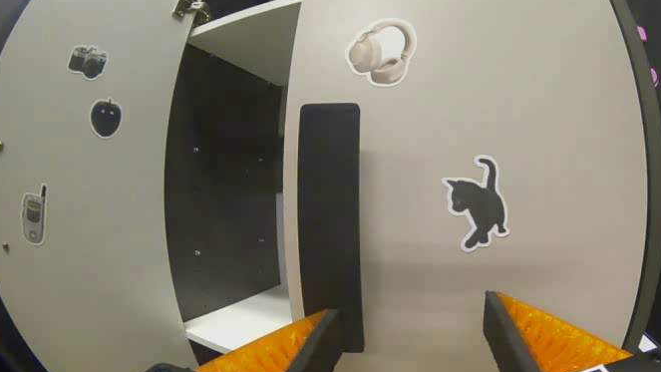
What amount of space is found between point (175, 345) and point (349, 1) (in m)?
0.538

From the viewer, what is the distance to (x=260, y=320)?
1.531ft

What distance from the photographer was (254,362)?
3.90 inches

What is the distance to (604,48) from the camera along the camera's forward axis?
137 mm

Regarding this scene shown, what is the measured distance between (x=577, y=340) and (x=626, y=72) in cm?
19.8

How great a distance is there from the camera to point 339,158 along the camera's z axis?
0.531 feet

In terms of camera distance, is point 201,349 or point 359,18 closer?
point 359,18

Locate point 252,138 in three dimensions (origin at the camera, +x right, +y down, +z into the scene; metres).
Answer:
(-0.157, -0.104, 0.616)

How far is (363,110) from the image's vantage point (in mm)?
186

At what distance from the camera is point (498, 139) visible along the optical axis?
16.1cm

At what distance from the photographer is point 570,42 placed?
146 millimetres

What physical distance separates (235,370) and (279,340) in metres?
0.029

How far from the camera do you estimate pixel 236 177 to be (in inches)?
22.71

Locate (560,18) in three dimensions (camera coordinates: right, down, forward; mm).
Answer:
(152, -133, 148)

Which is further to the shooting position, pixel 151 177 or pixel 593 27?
pixel 151 177

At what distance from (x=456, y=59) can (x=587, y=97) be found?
9.0cm

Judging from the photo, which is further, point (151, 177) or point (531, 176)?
point (151, 177)

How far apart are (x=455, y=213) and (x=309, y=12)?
19.1cm

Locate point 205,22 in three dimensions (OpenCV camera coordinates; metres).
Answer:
(-0.221, -0.290, 0.432)

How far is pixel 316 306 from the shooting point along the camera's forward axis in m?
0.162

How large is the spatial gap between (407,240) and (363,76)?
11.6cm
